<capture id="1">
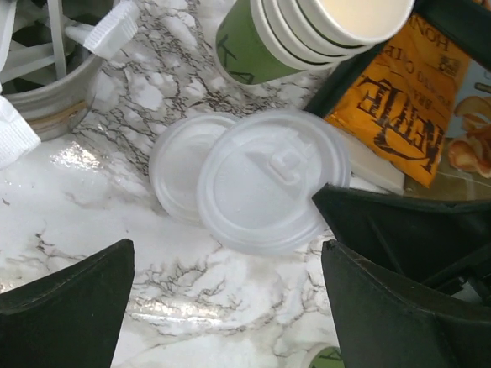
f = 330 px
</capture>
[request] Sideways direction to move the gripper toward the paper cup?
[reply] Right
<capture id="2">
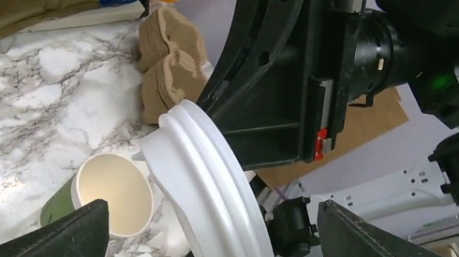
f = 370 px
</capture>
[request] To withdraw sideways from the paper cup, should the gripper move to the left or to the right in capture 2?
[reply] Right
